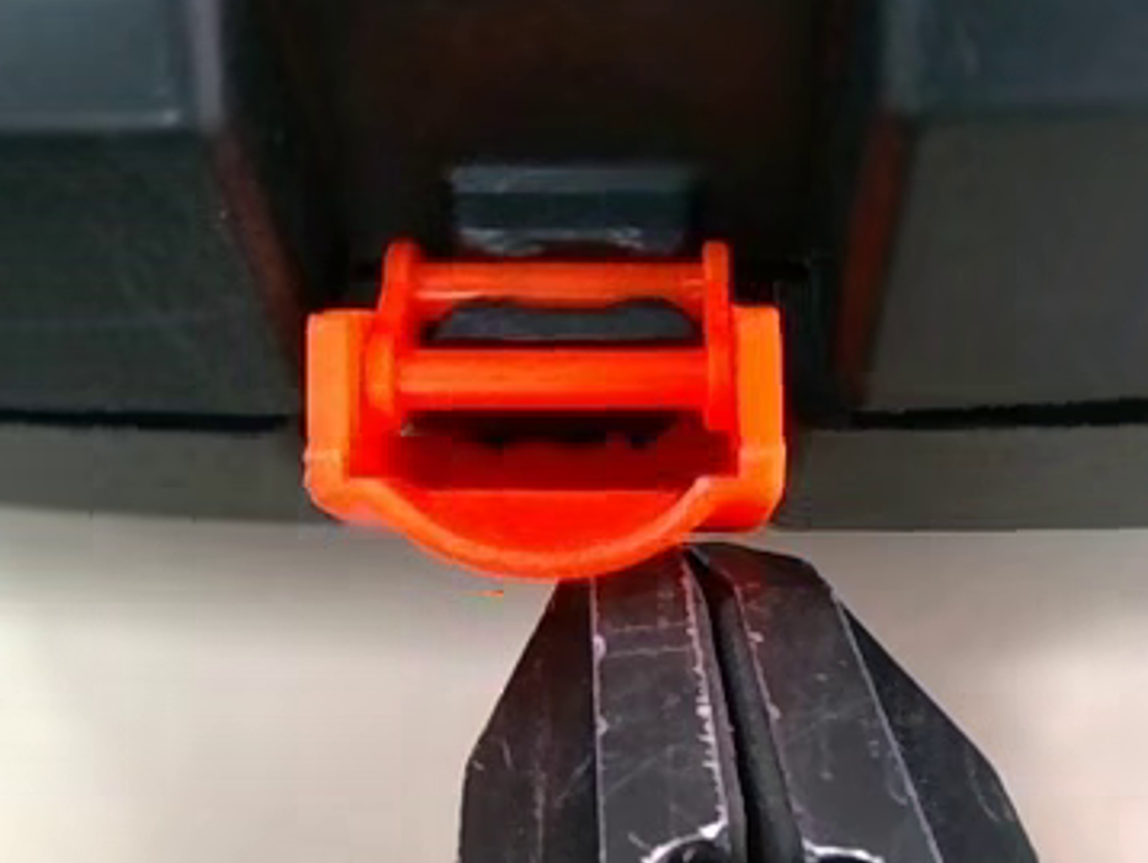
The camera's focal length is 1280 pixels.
Do you know how wide the orange latch is? Report lengths in centimetres. No need to be exact.
2 cm
Check the length of the orange latch. Report lengths in centimetres. No need to be exact.
3 cm
Say the depth of the orange latch. Report lengths in centimetres. No need to be exact.
8 cm
